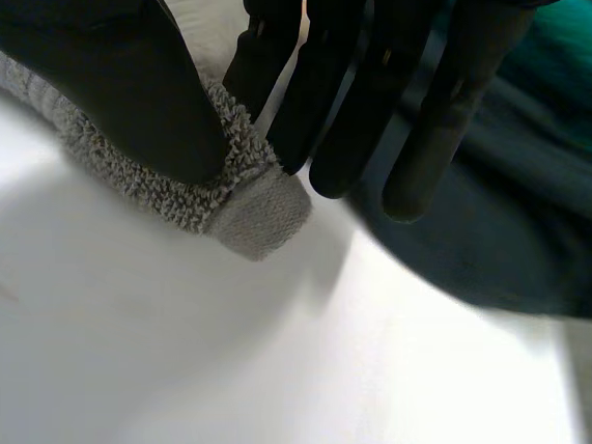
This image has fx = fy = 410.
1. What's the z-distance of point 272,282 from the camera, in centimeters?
It's roughly 16.0 cm from the lens.
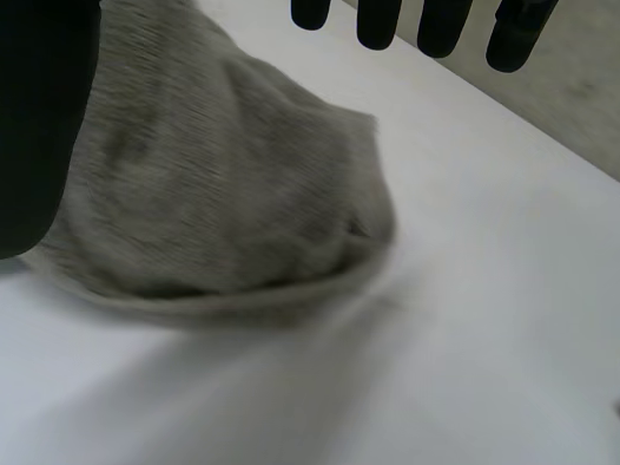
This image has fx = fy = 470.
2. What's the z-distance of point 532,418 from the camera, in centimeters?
It's roughly 26.0 cm from the lens.
